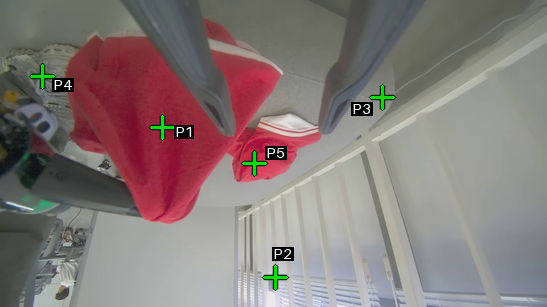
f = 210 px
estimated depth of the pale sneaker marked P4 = 24 inches
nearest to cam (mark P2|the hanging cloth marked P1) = the hanging cloth marked P1
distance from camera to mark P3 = 19 inches
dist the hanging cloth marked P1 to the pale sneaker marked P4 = 31 inches
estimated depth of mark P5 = 18 inches
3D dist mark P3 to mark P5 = 13 inches
